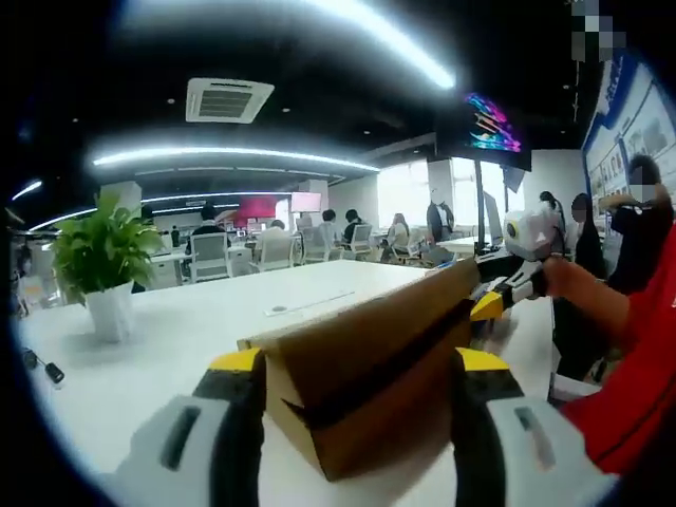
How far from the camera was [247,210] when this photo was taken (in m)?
3.29

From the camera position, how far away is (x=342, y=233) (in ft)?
13.42

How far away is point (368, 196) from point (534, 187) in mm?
3757

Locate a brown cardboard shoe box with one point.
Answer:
[364,370]

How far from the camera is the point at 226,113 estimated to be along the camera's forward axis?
6.512 feet

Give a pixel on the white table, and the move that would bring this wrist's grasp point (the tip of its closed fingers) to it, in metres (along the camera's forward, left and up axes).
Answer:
(180,338), offset (0.240, 0.384, -0.132)

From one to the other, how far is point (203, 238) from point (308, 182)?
3536mm

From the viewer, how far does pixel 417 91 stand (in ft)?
7.33

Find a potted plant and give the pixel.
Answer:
(100,264)

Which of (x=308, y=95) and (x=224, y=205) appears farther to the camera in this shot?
(x=224, y=205)

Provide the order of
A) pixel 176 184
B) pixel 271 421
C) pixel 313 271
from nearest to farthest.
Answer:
pixel 271 421 → pixel 313 271 → pixel 176 184

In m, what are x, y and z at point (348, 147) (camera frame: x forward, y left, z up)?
(4.002, 0.085, 2.153)

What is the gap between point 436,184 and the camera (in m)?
4.27

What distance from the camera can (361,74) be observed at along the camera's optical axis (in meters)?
1.89

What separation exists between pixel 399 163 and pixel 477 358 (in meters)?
5.23

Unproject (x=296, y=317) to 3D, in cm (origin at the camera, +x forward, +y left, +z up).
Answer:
(52.3, 13.8, -14.8)

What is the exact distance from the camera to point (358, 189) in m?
5.42

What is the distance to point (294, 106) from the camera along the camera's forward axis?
235.7 cm

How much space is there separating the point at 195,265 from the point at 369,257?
3.01m

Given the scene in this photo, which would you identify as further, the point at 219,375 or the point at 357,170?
the point at 357,170
